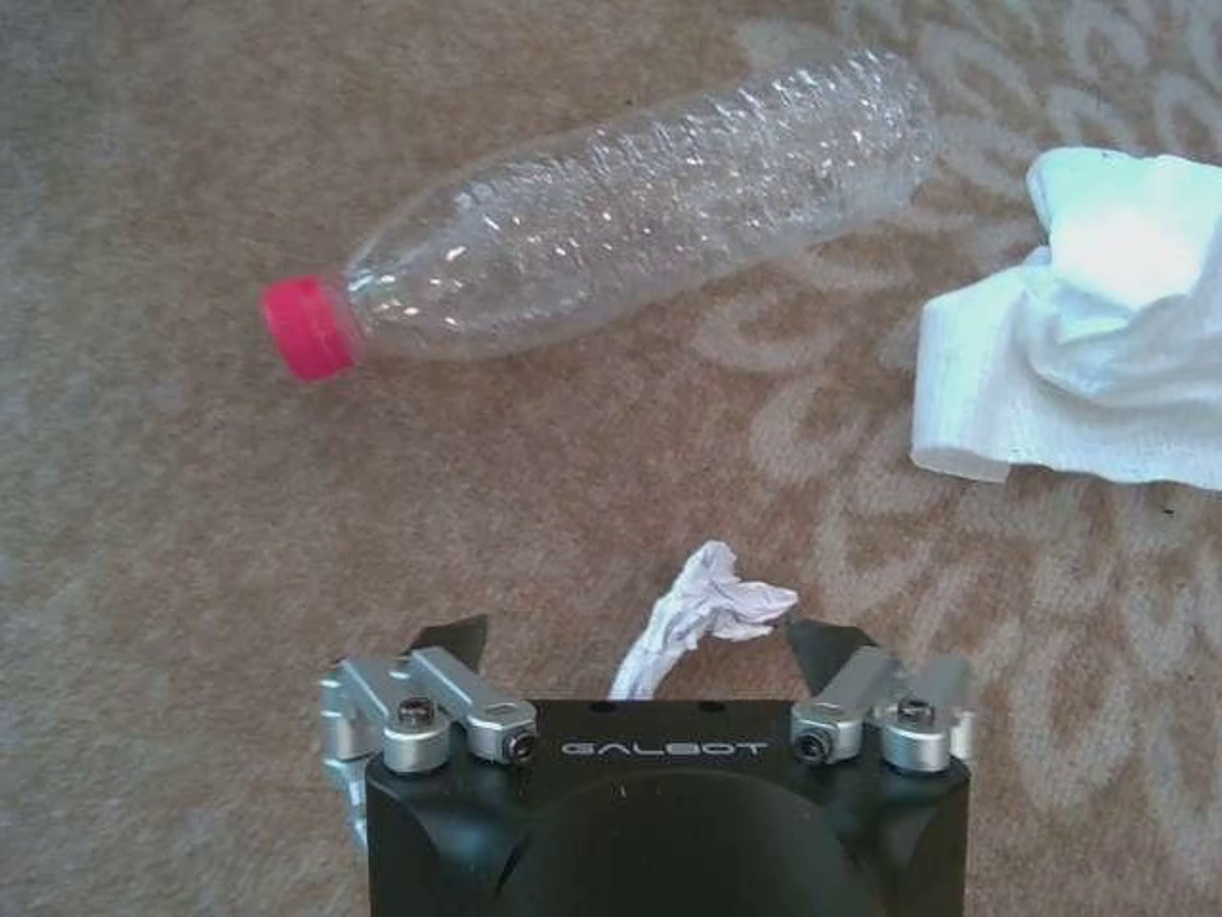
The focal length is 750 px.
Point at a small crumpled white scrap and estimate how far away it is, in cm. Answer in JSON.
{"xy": [705, 608], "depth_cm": 23.7}
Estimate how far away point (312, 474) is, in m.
0.249
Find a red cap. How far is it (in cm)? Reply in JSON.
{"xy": [310, 325], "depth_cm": 22.0}
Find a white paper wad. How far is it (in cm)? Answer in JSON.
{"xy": [1098, 316], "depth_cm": 23.9}
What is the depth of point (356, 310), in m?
0.223
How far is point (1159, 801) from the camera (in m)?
0.242
